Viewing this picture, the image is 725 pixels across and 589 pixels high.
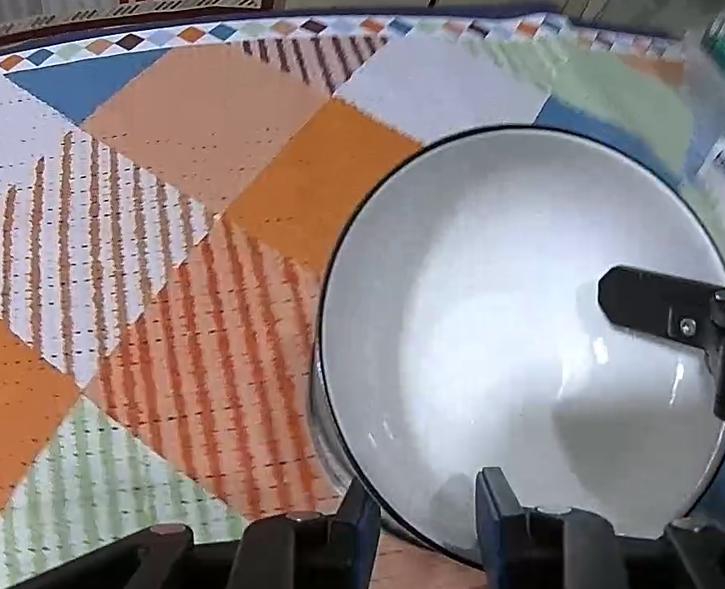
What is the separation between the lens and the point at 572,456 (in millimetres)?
173

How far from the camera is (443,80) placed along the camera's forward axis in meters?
0.425

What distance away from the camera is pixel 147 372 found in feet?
0.920

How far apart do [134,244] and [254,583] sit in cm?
26.8

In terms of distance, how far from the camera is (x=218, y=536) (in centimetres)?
24.7

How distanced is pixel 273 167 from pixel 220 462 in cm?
17.5

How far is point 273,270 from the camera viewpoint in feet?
1.052

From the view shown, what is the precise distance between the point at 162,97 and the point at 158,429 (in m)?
0.218

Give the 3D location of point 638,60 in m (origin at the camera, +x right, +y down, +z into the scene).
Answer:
(0.246, -0.219, 0.499)

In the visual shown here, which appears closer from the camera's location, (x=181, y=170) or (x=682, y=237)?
(x=682, y=237)

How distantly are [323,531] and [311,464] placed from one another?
173mm

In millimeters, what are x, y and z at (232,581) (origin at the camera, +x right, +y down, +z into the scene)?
(-19, 39, 79)

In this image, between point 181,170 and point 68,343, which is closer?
point 68,343

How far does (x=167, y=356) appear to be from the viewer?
0.939 ft

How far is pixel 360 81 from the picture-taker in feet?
1.340

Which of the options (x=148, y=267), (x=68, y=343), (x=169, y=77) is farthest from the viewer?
(x=169, y=77)

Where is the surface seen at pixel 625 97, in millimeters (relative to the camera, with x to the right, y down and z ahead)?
(211, -166, 461)

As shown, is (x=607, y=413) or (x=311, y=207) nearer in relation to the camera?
(x=607, y=413)

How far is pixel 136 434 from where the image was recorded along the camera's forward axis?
0.867 ft

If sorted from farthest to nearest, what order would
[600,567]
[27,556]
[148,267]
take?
[148,267] → [27,556] → [600,567]

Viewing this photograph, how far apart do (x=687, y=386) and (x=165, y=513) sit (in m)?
0.212

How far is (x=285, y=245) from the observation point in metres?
0.329

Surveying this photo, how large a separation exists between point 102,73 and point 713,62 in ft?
1.533
